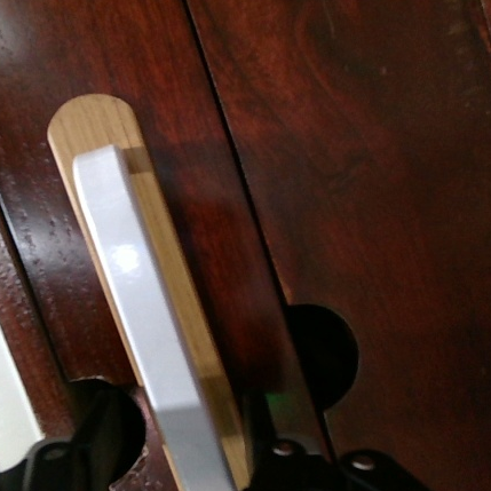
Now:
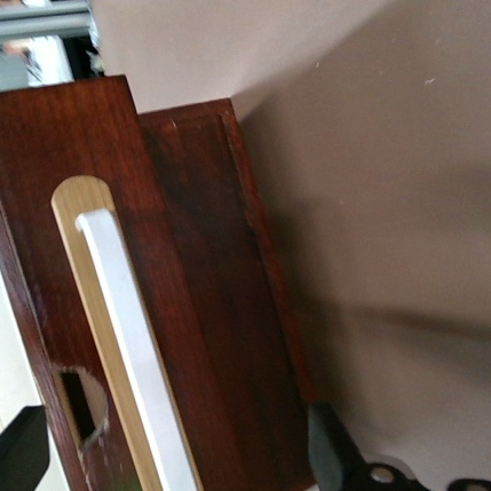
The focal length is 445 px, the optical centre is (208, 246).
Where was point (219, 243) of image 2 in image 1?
[431, 151]
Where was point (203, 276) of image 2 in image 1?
[394, 228]
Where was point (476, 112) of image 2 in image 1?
out of view
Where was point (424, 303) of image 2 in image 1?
out of view
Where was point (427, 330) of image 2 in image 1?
out of view
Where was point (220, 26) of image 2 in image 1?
out of view
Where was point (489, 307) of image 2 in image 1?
out of view
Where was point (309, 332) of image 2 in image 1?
out of view
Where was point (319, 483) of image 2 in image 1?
on the gripper
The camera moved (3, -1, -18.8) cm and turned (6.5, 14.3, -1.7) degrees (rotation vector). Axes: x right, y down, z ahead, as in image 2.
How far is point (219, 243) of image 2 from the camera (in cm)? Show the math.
Same point in image 1: (431, 151)
Lens distortion: small
With the camera's turn undone = (431, 151) rotated by (-6.5, -14.3, 1.7) degrees = (304, 213)
Shift in x = 304 - 219 = 85 px
Pixels from centre = 304 - 208 = 96 px
Depth = (focal length * move right - pixels from centre * move ahead) / shift = (445 * 3 - 96 * (-18.8)) / 85 = (1335 - (-1804.8)) / 85 = 3139.8 / 85 = 36.9 cm
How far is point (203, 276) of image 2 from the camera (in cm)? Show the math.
Same point in image 1: (394, 228)
Lens distortion: small
With the camera's turn undone = (394, 228) rotated by (-6.5, -14.3, 1.7) degrees = (273, 282)
Shift in x = 273 - 203 = 70 px
Pixels from centre = 273 - 208 = 65 px
Depth = (focal length * move right - pixels from centre * move ahead) / shift = (445 * 3 - 65 * (-18.8)) / 70 = (1335 - (-1222)) / 70 = 2557 / 70 = 36.5 cm
